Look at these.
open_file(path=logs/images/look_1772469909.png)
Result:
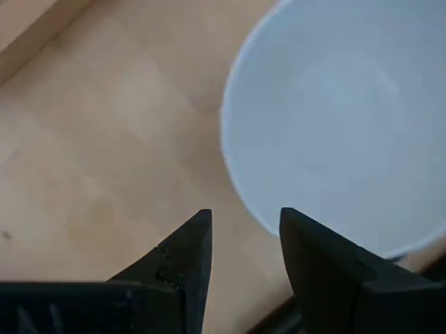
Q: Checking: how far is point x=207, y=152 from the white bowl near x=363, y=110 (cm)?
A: 11.7
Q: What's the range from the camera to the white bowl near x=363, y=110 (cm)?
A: 21.8
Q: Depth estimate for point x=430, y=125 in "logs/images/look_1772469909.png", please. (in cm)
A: 21.0
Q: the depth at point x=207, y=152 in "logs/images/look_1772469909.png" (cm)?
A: 22.0
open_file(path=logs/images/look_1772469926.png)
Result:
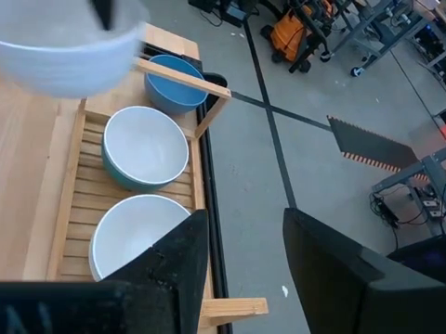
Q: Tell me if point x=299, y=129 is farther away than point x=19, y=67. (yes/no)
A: yes
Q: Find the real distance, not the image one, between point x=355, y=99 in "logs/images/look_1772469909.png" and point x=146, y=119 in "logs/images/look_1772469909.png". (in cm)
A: 15.1
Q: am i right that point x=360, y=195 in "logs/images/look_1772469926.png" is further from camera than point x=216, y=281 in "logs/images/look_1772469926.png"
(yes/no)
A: yes
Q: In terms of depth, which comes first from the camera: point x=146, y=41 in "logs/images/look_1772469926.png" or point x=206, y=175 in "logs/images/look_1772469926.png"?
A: point x=206, y=175 in "logs/images/look_1772469926.png"
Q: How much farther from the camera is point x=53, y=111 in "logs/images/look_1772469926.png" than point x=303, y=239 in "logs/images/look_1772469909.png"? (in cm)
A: 46.6
